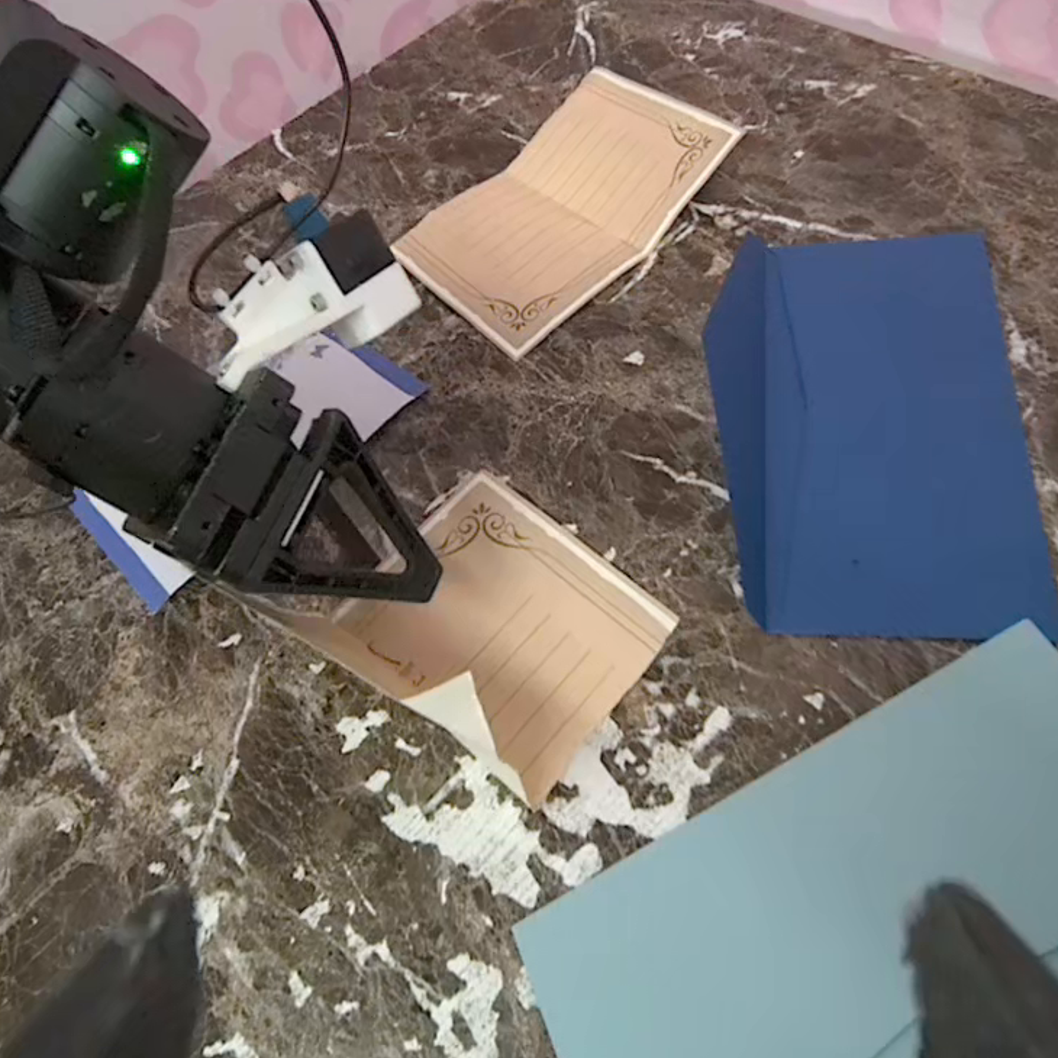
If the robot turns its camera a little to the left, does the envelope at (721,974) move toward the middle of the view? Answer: no
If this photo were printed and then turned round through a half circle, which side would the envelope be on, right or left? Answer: left
